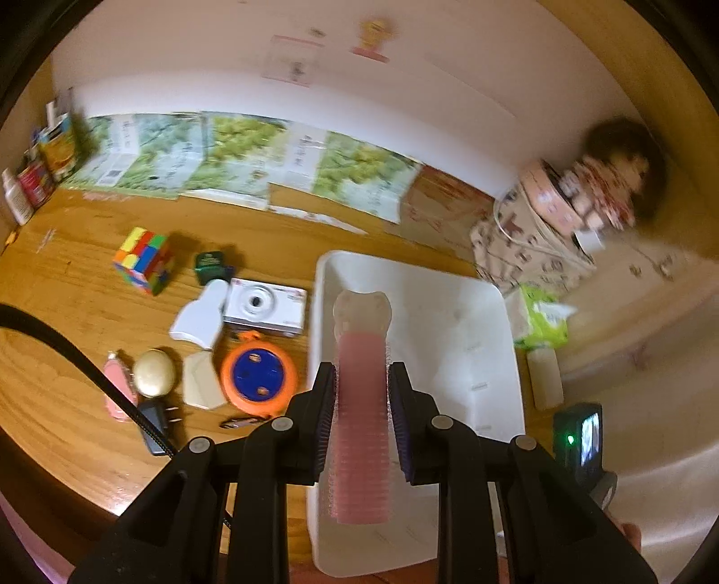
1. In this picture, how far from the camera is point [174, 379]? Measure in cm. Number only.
23.6
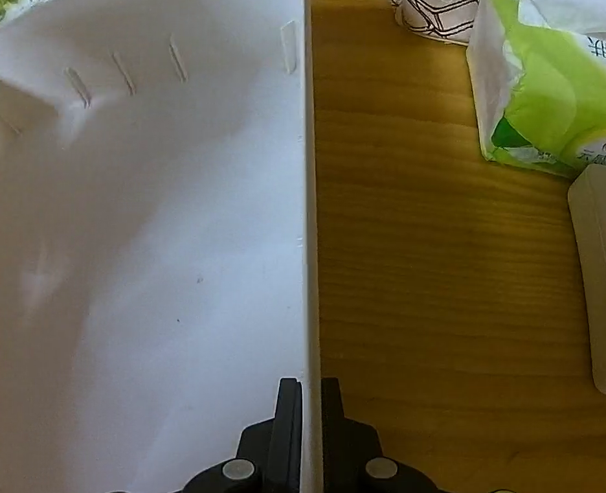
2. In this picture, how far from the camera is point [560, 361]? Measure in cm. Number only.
15.0
